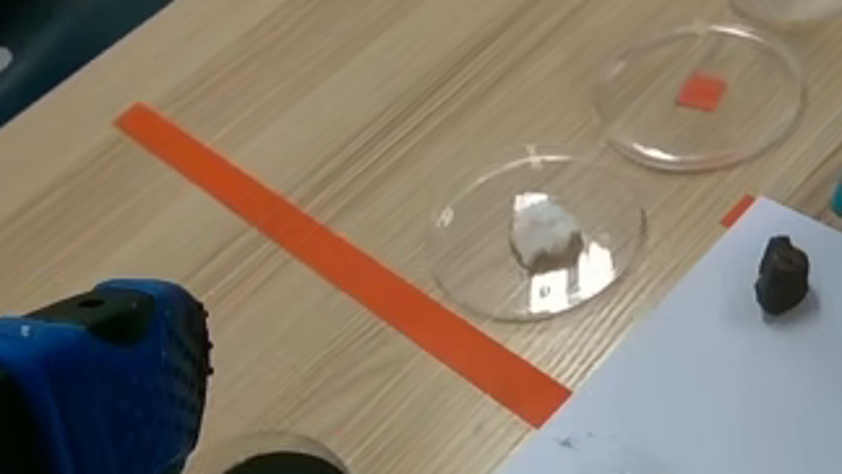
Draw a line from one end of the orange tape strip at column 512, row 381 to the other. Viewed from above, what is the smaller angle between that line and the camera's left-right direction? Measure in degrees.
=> 48 deg
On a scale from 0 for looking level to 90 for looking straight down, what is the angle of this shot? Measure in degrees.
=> 44 deg
